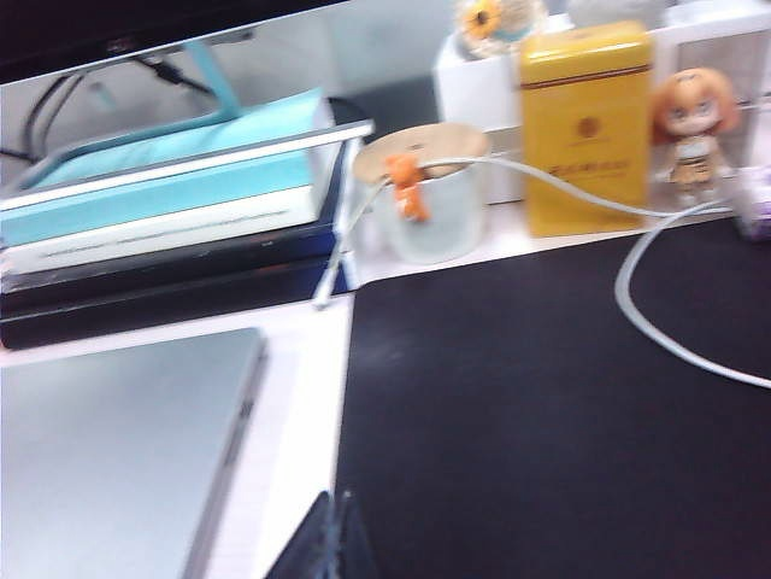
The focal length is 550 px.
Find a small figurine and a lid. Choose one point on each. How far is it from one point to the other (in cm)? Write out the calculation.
Small figurine: at (694, 103), depth ≈ 36.6 cm
Lid: at (617, 47), depth ≈ 34.3 cm
Offset in the image plane ≈ 6.6 cm
Depth offset = 36.6 − 34.3 = 2.3 cm
Distance = √(offset in the image plane² + depth offset²) = √(6.6² + 2.3²) = 7.0 cm
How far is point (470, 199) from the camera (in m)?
0.398
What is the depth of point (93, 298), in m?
0.428
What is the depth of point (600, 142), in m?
0.376
